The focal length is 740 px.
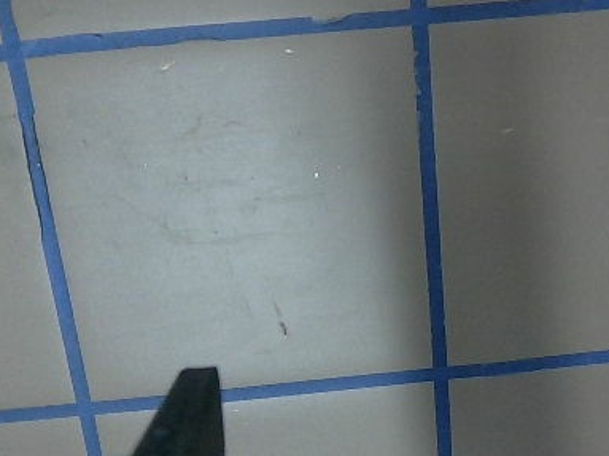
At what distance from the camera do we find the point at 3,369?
518 millimetres

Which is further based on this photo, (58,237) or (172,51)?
(58,237)

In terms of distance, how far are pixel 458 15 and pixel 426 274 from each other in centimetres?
16.6

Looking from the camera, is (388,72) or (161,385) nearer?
(388,72)

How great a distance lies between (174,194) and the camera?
0.48m

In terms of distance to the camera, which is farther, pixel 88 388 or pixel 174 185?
pixel 88 388

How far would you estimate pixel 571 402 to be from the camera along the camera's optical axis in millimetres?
508

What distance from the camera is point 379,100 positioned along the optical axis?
45.1 centimetres

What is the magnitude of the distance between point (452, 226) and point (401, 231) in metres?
0.03

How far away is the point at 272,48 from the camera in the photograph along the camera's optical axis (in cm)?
44.5

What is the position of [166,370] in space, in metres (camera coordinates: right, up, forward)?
(-0.091, -0.095, 0.513)

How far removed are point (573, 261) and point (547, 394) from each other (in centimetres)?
9.9

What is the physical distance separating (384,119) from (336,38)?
57 mm

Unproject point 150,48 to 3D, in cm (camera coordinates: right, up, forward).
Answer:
(-9.1, 10.6, 44.9)

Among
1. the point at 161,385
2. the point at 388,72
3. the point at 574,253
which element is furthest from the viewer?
the point at 161,385

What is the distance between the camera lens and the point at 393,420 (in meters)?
0.52

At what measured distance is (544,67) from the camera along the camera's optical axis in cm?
44.0

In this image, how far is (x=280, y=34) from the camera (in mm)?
443

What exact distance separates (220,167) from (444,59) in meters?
0.15

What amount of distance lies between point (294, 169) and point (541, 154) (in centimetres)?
15.6

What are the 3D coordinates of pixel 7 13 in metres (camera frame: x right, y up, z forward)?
(-0.171, 0.125, 0.448)

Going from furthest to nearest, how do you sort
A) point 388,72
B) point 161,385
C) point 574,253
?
1. point 161,385
2. point 574,253
3. point 388,72

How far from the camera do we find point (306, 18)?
439 millimetres
